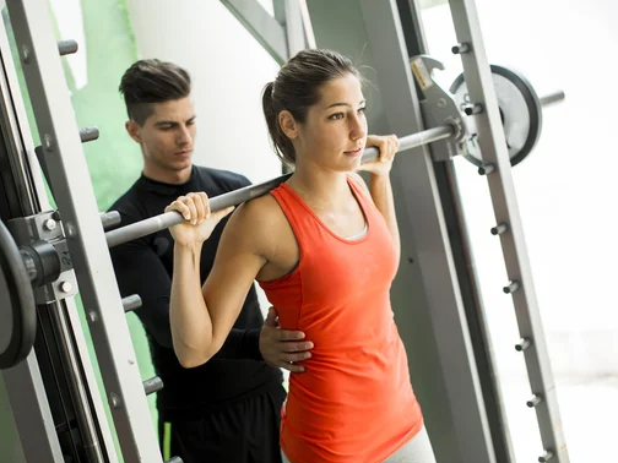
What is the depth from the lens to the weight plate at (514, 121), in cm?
195.7
